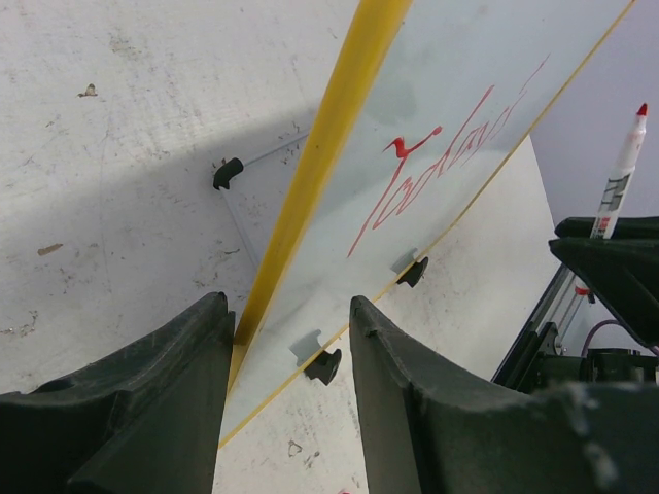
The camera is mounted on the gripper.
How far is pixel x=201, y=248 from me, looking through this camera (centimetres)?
28
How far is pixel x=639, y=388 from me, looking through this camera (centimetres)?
3
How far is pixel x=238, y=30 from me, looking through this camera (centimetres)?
32
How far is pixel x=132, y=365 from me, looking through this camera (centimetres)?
8
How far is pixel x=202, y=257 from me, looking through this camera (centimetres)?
28
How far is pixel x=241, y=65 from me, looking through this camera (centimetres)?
32
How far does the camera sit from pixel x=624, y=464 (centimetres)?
3
